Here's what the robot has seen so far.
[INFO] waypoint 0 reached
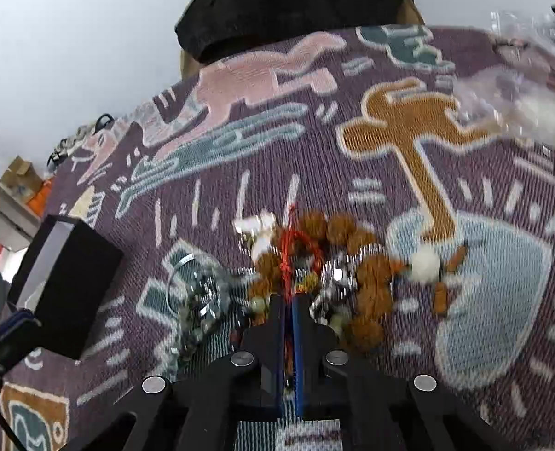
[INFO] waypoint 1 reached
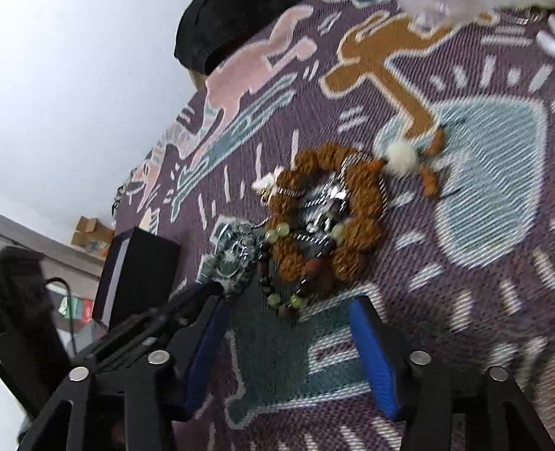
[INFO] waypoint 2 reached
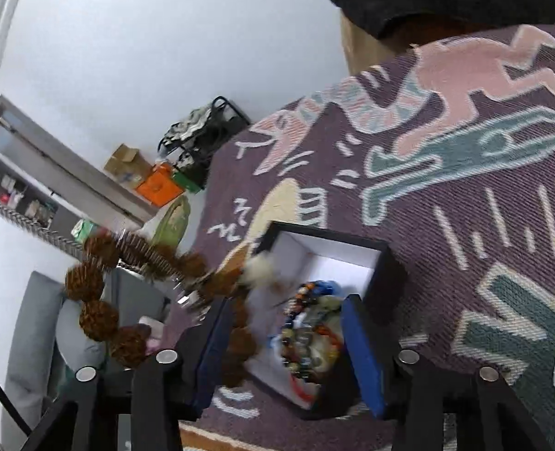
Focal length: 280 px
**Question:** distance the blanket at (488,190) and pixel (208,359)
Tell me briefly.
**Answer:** I get 0.225 meters.

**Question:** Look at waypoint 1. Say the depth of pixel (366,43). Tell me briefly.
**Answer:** The depth is 0.220 meters.

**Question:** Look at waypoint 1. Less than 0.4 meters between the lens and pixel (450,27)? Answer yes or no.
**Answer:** yes

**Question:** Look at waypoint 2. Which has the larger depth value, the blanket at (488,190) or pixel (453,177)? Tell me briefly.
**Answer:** I'd go with pixel (453,177).

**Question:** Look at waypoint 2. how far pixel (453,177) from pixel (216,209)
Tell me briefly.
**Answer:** 0.306 meters

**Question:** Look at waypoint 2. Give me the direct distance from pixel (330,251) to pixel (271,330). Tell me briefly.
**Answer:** 0.087 meters

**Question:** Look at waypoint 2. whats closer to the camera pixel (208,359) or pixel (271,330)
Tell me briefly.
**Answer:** Pixel (208,359) sits closer.

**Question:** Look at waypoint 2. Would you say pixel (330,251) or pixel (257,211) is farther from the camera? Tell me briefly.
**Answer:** Probably pixel (257,211).

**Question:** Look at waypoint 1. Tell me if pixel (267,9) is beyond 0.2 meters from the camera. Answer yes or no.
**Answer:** yes

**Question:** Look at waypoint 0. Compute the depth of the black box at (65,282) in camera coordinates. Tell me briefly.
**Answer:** 0.180 meters.

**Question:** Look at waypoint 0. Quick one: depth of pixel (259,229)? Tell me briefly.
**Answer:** Roughly 0.192 meters.

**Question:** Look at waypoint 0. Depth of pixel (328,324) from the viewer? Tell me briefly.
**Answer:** 0.135 meters or so.

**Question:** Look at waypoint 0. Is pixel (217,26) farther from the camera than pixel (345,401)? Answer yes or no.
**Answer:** yes

